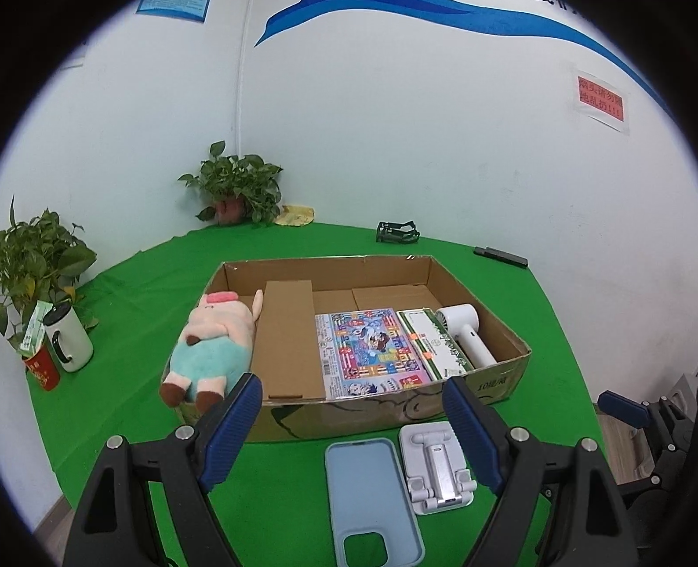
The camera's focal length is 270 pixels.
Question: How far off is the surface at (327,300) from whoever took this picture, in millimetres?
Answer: That's 517 mm.

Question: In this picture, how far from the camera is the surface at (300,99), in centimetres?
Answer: 93.7 cm from the camera.

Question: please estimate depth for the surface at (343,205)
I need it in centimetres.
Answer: 107.3 cm from the camera.

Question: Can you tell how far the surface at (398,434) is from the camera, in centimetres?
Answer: The camera is 25.8 cm from the surface at (398,434).

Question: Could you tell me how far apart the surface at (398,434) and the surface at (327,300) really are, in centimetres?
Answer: Approximately 30.5 cm.

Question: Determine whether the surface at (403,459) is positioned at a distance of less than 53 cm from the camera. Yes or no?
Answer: yes

